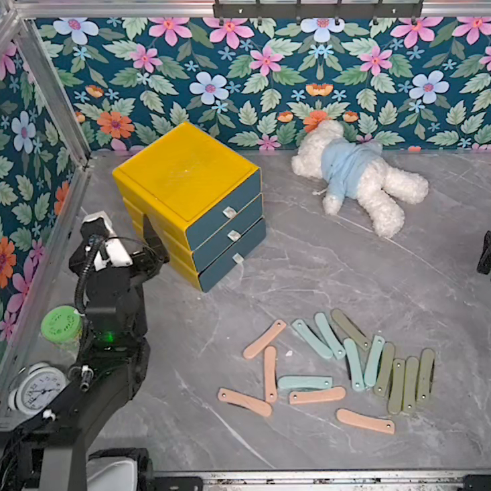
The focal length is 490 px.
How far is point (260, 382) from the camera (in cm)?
87.2
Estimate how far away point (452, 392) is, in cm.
86.2
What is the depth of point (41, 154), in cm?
109.3
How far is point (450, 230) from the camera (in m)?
1.08
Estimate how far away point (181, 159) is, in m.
0.92
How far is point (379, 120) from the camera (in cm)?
118.7
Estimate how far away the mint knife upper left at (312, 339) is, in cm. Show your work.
Endpoints: (294, 320), (329, 358)
Physical size ≈ 9.5 cm
Size in pixels = √((329 − 294)² + (358 − 320)²) = 52 px
Distance = focal length × physical size ÷ size in pixels = 490 × 9.5 ÷ 52 = 89.5 cm
